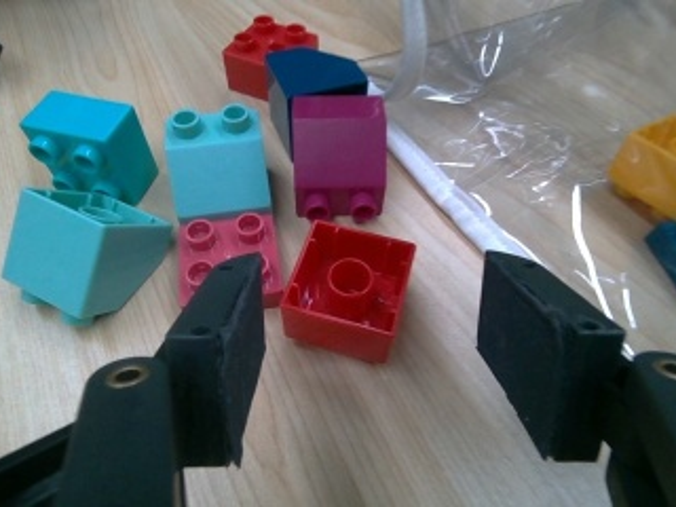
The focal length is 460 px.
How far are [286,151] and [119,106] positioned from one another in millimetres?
63

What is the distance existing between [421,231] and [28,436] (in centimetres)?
13.5

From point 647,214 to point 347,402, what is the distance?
0.136m

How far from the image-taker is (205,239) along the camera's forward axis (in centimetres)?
14.5

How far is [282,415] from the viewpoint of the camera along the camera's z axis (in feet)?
0.421

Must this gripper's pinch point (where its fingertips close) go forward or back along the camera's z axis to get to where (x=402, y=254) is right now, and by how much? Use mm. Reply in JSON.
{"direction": "forward", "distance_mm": 29}

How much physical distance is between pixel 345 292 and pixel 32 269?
0.092 meters

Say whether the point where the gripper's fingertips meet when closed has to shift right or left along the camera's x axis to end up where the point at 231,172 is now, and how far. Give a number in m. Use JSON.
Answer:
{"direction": "left", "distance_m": 0.043}

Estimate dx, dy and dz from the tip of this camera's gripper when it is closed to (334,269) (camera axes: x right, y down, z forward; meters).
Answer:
(-0.009, -0.002, 0.021)

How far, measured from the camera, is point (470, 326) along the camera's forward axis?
0.146m

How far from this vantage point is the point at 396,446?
12.5cm

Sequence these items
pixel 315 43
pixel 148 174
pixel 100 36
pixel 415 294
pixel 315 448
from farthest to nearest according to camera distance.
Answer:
pixel 100 36, pixel 315 43, pixel 148 174, pixel 415 294, pixel 315 448

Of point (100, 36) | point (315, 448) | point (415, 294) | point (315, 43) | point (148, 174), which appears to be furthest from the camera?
point (100, 36)

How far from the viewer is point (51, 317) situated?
0.468ft

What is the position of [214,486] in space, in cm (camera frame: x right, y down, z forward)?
(-3.2, 6.0, 11.7)

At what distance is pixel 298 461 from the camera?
0.122 meters

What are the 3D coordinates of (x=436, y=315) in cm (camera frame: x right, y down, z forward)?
(3.2, 2.0, 14.8)

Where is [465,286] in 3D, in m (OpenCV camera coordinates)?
(0.043, 0.011, 0.154)

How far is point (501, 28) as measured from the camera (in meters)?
0.248

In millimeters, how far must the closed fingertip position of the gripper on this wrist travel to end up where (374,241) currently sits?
30

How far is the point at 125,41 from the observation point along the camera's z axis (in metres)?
0.232

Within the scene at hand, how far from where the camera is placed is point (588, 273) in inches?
6.22

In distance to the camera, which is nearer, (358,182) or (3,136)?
(358,182)

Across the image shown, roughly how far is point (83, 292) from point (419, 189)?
120 mm

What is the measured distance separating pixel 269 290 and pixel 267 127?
3.40 inches

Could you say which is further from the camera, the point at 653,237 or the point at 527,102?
the point at 527,102

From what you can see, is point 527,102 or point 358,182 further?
point 527,102
